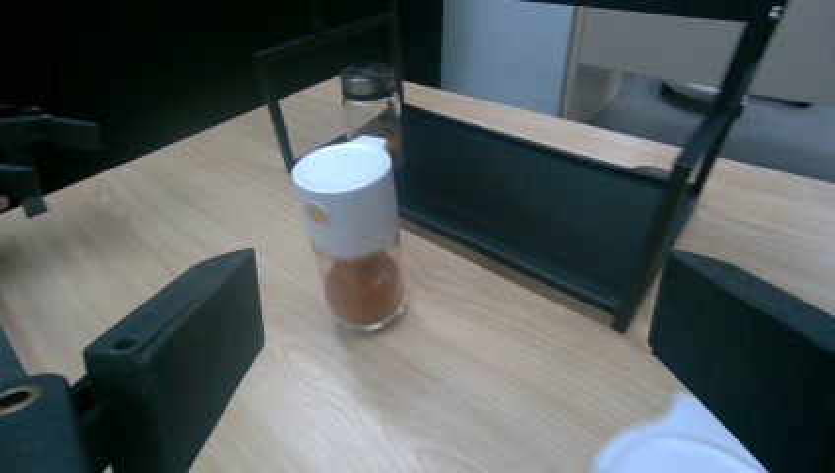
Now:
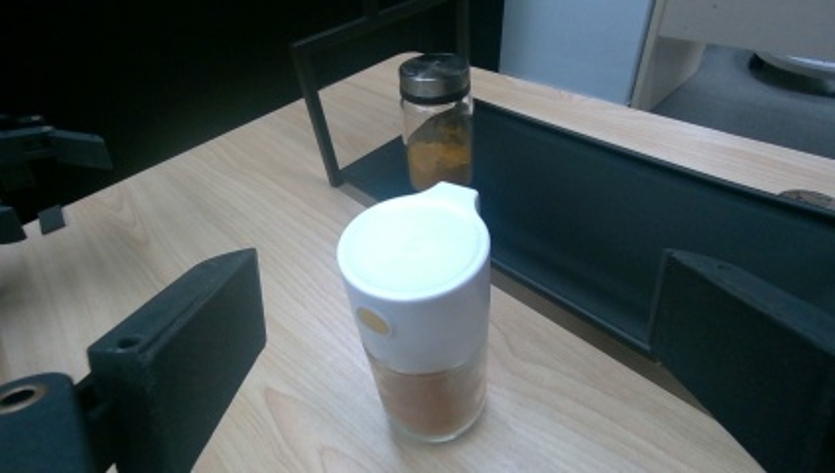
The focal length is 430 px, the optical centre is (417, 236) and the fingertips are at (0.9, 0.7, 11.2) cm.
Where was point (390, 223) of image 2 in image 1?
[327, 157]
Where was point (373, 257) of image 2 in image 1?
[315, 172]
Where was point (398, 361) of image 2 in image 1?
[335, 248]
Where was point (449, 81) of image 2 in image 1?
[379, 82]
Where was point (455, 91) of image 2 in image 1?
[384, 89]
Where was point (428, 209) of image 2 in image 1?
[352, 149]
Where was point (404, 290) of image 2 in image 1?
[337, 187]
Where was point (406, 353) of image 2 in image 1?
[340, 239]
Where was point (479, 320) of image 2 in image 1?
[393, 216]
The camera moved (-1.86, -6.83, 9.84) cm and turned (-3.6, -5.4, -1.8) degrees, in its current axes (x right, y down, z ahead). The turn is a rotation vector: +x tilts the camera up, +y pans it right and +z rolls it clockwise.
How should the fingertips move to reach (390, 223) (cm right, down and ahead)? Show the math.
Match in image 1: (327, 157)
Lens distortion: small
With the camera's turn undone = (327, 157) rotated by (3.6, 5.4, 1.8) degrees = (371, 128)
Disparity in y = 128 - 223 = -95 px
Pixels from centre = 128 - 236 = -108 px
Depth = (focal length × move down - pixels from centre × move ahead) / disparity = (430 × (-6.83) - (-108) × 9.84) / (-95) = (-2936.9 - (-1062.72)) / (-95) = -1874.18 / (-95) = 19.7 cm
Right of the camera = (x - centre x) × depth / focal length = (390 - 417) × 19.7 / 430 = -1.2 cm
Down from the camera = (y - centre y) × depth / focal length = (223 - 236) × 19.7 / 430 = -0.6 cm
From the fingertips = (right, down, depth) - fingertips = (-1.2, -0.6, 19.7) - (0.9, 0.7, 11.2) = (-2.1, -1.3, 8.5) cm
Between the fingers? no
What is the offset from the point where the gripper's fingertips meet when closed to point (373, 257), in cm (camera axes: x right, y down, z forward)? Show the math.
Match in image 1: (315, 172)
Lens distortion: small
With the camera's turn undone = (315, 172) rotated by (3.6, 5.4, 1.8) degrees = (359, 143)
Disparity in y = 143 - 257 = -114 px
Pixels from centre = 143 - 236 = -93 px
Depth = (focal length × move down - pixels from centre × move ahead) / disparity = (430 × (-6.83) - (-93) × 9.84) / (-114) = (-2936.9 - (-915.12)) / (-114) = -2021.78 / (-114) = 17.7 cm
Right of the camera = (x - centre x) × depth / focal length = (373 - 417) × 17.7 / 430 = -1.8 cm
Down from the camera = (y - centre y) × depth / focal length = (257 - 236) × 17.7 / 430 = 0.9 cm
From the fingertips = (right, down, depth) - fingertips = (-1.8, 0.9, 17.7) - (0.9, 0.7, 11.2) = (-2.7, 0.2, 6.5) cm
Between the fingers? no
